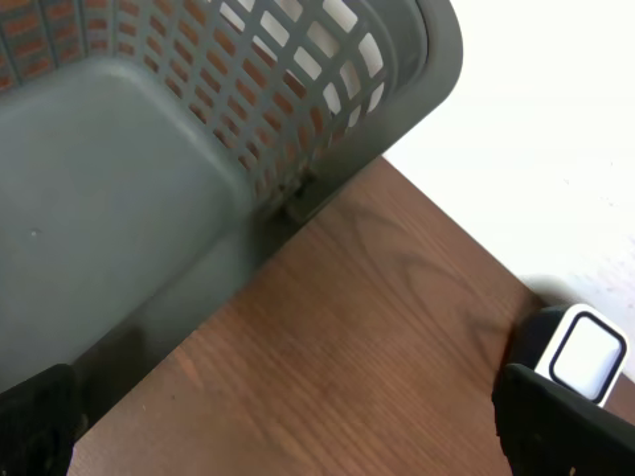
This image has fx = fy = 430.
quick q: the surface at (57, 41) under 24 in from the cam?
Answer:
yes
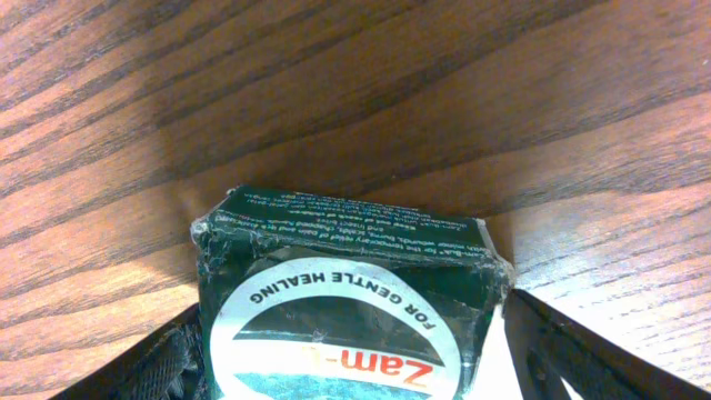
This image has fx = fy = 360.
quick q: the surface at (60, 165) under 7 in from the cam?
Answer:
yes
